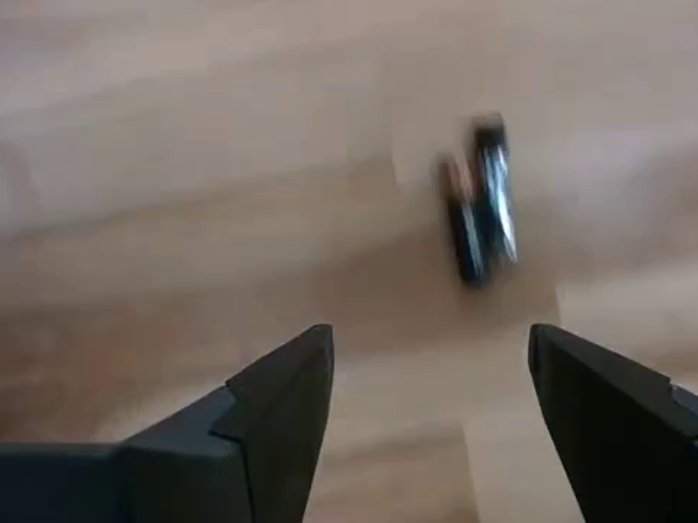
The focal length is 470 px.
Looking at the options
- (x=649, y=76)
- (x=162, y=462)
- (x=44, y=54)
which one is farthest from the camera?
(x=44, y=54)

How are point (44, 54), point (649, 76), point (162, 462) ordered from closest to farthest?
point (162, 462)
point (649, 76)
point (44, 54)

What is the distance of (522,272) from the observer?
0.161m

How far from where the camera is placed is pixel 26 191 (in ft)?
0.573

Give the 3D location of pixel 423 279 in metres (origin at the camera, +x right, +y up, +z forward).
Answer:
(0.027, -0.006, 0.165)

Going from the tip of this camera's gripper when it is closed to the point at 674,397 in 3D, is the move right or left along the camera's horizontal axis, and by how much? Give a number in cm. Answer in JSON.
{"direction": "right", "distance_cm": 2.8}

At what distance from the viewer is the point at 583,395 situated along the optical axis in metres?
0.079

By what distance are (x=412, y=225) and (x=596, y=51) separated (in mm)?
84

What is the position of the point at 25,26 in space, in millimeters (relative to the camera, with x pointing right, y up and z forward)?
(-106, 77, 166)

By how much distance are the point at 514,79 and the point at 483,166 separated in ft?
0.098

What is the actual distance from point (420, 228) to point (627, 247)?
7.3 cm

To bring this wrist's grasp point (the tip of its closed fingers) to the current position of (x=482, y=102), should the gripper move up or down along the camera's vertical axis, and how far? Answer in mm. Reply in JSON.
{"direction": "up", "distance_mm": 73}

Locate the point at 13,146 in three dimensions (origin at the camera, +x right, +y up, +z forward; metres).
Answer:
(-0.114, 0.040, 0.173)

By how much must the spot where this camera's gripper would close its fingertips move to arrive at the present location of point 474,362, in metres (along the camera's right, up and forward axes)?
(0.025, -0.017, 0.060)

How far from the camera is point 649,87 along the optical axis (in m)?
0.147

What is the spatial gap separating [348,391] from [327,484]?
0.128 ft

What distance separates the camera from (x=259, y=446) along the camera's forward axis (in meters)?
0.063

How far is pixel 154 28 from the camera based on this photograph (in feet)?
0.529

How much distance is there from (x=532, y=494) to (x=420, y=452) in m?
0.047

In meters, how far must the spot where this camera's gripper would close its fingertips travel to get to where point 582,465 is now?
0.039

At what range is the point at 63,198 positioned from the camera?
0.570 feet

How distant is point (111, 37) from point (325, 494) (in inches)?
7.05

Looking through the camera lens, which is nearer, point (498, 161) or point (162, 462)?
point (162, 462)

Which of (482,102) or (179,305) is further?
(179,305)

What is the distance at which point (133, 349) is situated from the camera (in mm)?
180

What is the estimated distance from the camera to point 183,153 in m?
0.167
